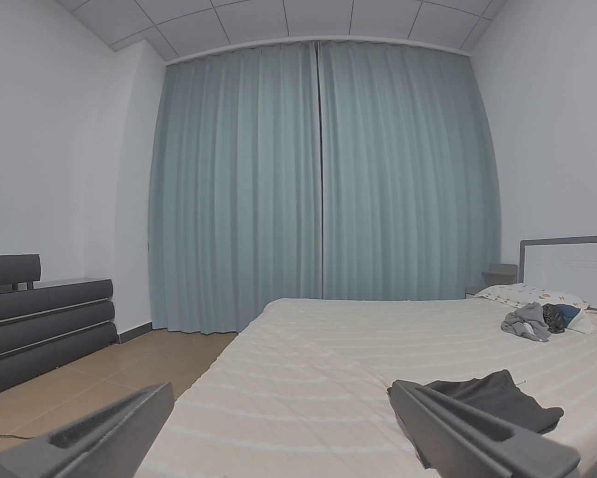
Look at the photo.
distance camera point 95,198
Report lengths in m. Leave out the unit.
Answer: 1.669
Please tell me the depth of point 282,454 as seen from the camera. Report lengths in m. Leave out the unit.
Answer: 0.268
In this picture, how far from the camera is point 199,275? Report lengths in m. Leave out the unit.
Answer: 2.000
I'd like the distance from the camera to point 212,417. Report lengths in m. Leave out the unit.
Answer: 0.337
